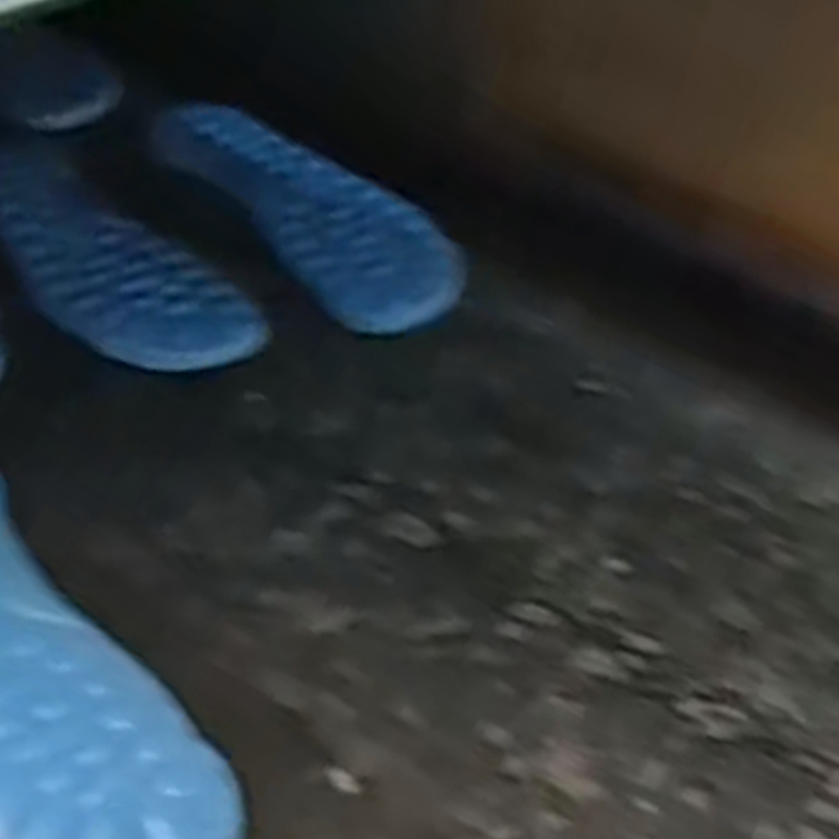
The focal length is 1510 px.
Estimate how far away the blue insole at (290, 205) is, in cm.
82.6
